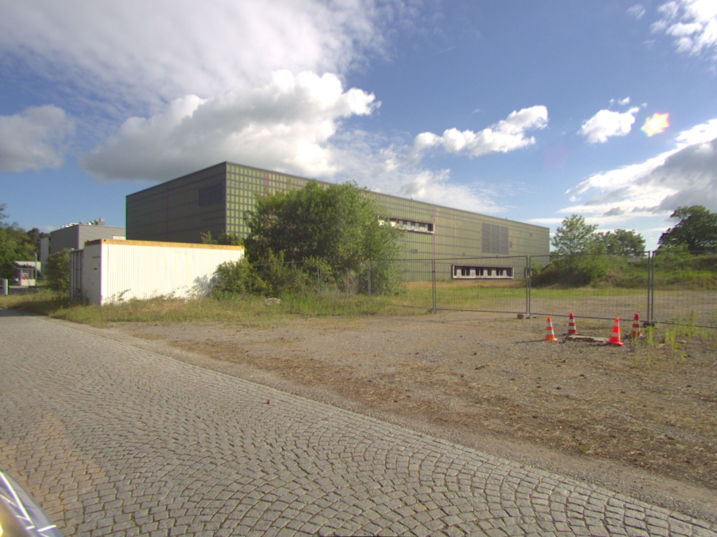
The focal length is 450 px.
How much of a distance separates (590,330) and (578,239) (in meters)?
41.8

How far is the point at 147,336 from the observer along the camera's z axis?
10687mm

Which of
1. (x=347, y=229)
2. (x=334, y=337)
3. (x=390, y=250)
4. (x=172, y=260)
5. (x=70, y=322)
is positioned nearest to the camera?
(x=334, y=337)

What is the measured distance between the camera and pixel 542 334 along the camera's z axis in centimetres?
1022

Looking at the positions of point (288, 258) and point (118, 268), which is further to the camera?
point (288, 258)

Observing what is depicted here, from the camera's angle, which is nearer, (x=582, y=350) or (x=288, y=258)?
(x=582, y=350)

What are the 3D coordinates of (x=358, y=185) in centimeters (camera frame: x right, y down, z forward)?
(-1, -500, 2770)

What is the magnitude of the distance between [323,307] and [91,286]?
9250mm

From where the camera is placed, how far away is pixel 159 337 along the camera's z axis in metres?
10.5

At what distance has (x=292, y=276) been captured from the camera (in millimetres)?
21972

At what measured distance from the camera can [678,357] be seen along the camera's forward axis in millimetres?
7215

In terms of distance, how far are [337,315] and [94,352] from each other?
8485mm

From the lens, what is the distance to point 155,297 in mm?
16705

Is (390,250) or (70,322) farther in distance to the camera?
(390,250)

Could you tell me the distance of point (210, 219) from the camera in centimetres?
3793

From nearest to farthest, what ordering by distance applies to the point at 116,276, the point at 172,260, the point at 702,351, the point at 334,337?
1. the point at 702,351
2. the point at 334,337
3. the point at 116,276
4. the point at 172,260

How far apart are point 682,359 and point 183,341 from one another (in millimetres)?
9443

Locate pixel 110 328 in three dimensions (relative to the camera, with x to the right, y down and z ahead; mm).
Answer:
(-6803, 1608, 12343)

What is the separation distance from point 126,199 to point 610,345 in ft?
180

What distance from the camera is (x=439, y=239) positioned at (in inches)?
2278

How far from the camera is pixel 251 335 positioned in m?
10.7

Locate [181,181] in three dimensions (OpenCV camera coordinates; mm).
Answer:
(-16632, -7985, 42189)

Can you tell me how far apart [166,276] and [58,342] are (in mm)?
9195
